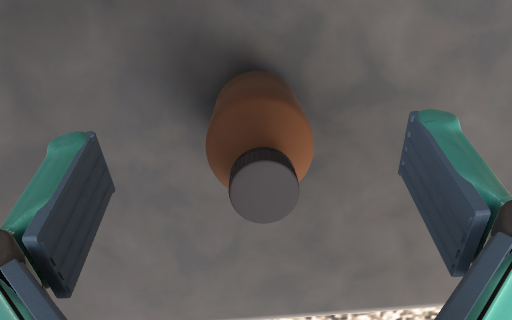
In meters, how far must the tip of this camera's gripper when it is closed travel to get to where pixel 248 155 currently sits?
0.03

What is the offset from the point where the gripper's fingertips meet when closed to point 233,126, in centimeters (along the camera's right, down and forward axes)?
(-1.0, -1.2, 5.7)

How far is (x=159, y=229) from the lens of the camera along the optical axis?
315 millimetres

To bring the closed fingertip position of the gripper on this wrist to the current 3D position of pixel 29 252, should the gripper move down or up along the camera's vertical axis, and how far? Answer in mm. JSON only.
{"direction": "down", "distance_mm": 25}

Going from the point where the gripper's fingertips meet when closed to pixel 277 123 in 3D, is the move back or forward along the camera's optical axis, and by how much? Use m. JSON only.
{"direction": "forward", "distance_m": 0.055}

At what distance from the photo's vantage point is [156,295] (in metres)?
0.34

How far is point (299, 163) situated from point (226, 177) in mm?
35

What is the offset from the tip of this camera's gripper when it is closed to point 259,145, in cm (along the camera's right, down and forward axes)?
(0.2, -0.3, 4.4)

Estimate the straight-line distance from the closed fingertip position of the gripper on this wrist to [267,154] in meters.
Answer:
0.03

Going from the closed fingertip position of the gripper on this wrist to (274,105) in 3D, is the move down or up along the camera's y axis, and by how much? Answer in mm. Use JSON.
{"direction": "up", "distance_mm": 23}

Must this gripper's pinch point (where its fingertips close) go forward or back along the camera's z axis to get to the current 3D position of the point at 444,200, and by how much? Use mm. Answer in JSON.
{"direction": "back", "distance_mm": 29}

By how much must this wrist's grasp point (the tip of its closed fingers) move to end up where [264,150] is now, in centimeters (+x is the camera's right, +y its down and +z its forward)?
(0.4, -0.1, 3.2)

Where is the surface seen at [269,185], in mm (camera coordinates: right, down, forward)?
(5, 10, 162)

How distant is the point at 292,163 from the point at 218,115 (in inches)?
1.77

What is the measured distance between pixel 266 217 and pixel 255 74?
0.389 ft

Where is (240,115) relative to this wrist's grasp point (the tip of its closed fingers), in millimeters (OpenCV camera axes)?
(-6, -18, 59)

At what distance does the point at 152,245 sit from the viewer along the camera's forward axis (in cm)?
32.0

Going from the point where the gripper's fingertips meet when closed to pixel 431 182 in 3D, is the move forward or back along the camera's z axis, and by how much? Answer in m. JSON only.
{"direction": "back", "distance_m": 0.022}

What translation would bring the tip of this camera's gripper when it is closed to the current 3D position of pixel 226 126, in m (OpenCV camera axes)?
(-0.013, -0.013, 0.060)

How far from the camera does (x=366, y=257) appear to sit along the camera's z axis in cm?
32.8
